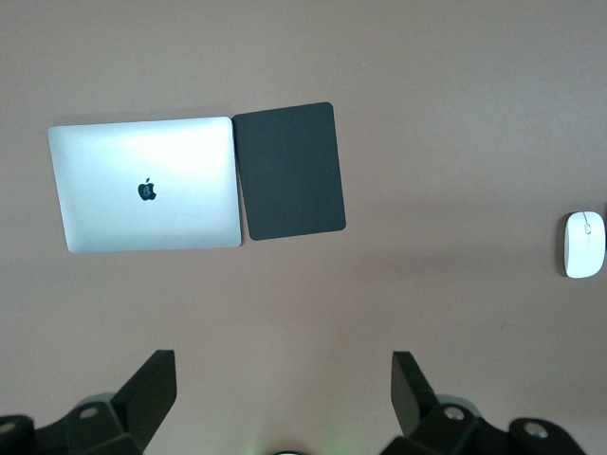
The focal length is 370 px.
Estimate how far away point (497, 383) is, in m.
0.663
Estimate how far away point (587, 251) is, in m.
0.593
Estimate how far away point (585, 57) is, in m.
0.560
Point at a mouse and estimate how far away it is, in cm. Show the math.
Position in the image: (585, 245)
Endpoints: (584, 211), (584, 278)
Size in the image = 278 - 211 = 67 px
Actual size ≈ 11.2 cm
Depth = focal length × actual size / size in the image = 370 × 11.2 / 67 = 61.9 cm
